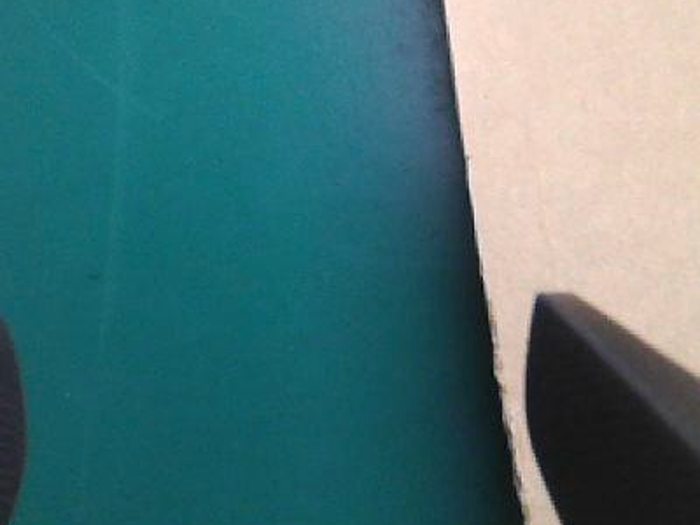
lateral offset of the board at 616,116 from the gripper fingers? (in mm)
Something like 109 millimetres right.
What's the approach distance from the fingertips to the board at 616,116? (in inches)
Around 5.9 inches to go.
